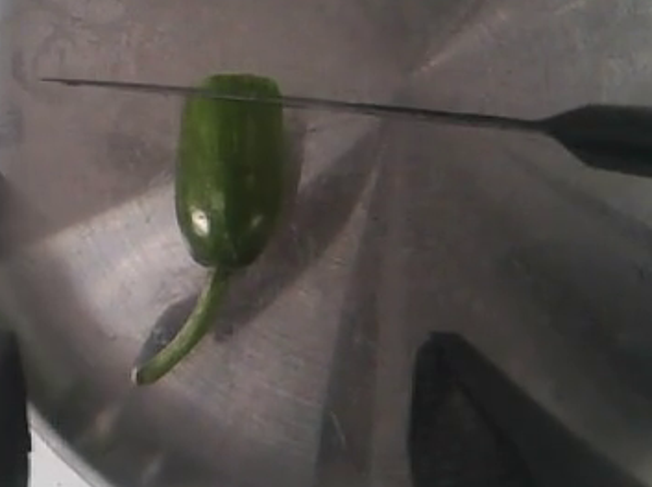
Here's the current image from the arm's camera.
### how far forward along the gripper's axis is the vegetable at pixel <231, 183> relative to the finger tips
I'd say 9.6 centimetres.

